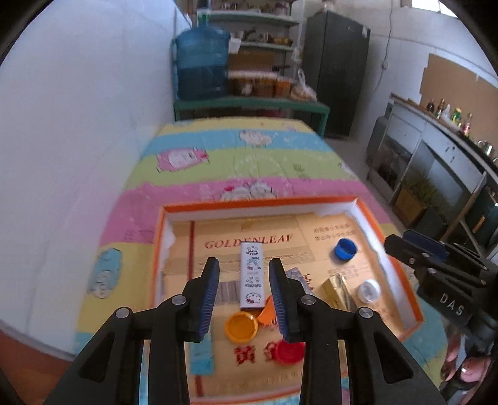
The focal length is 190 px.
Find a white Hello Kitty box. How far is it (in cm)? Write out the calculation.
Pixel: (251, 250)
Edge pixels: (240, 275), (263, 274)
Apparent size = sqrt((263 - 240)**2 + (275 - 274)**2) = 23 px
Physical size ~ 2.4 cm
Depth = focal length * physical size / apparent size = 190 * 2.4 / 23 = 19.8 cm
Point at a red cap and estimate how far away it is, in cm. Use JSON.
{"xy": [288, 353], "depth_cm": 14.1}
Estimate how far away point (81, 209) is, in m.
0.187
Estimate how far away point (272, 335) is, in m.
0.161
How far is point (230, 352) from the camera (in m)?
0.147
